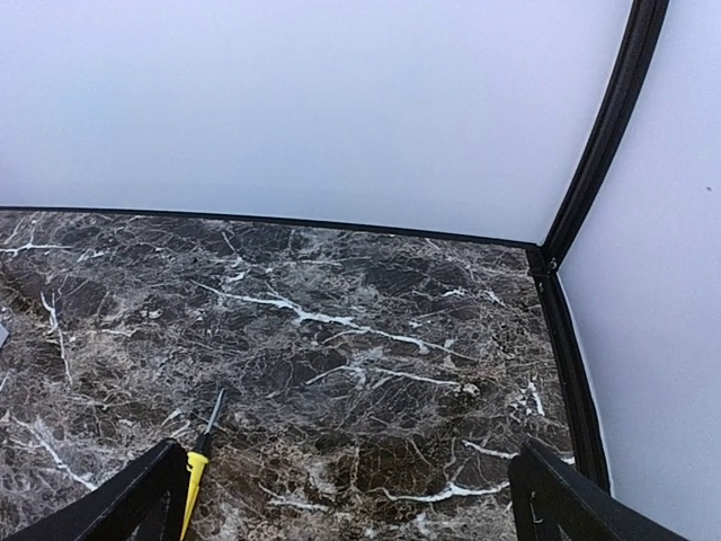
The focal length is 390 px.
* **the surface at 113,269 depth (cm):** 44.0
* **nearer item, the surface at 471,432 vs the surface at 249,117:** surface at 471,432
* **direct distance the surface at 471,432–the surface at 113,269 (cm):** 46.2
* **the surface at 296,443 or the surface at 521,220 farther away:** surface at 521,220
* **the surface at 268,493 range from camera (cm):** 27.8
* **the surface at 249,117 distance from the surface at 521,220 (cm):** 39.1
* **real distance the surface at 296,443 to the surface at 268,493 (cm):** 5.1
